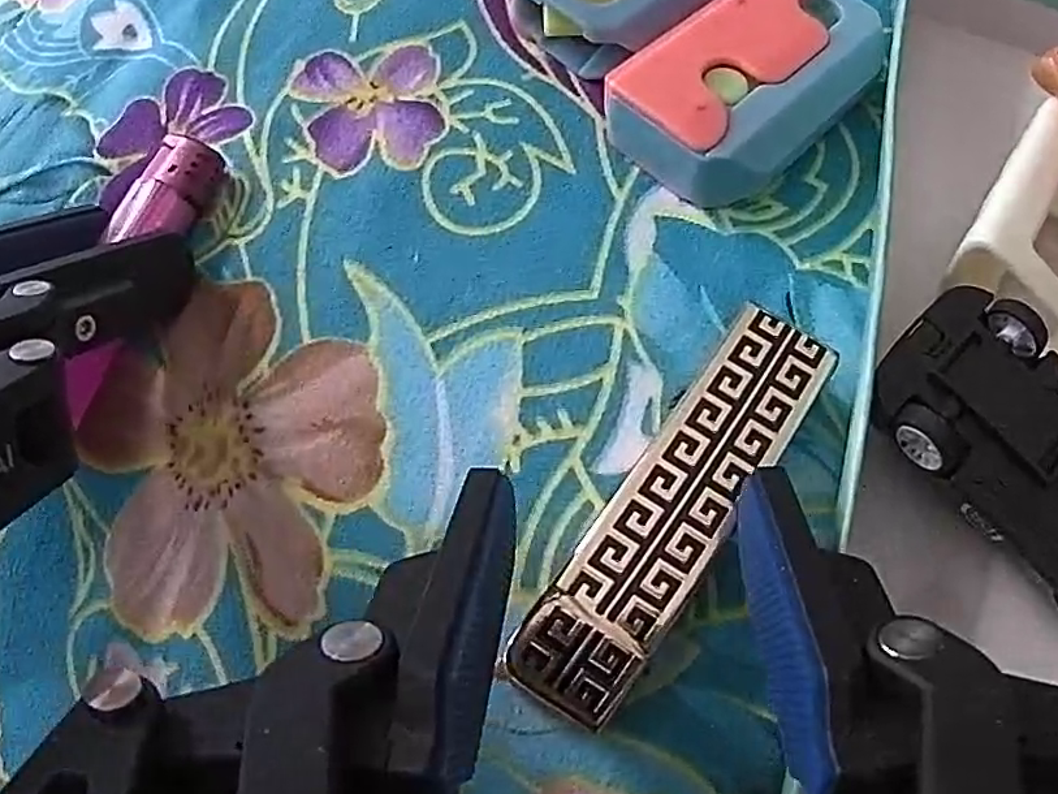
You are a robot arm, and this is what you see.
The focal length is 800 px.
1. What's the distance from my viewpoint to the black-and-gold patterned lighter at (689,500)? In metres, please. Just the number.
0.129
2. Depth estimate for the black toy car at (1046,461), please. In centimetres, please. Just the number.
12.0
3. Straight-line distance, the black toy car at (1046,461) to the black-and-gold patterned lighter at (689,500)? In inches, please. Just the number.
2.5
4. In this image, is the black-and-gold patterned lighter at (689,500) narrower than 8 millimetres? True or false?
False.
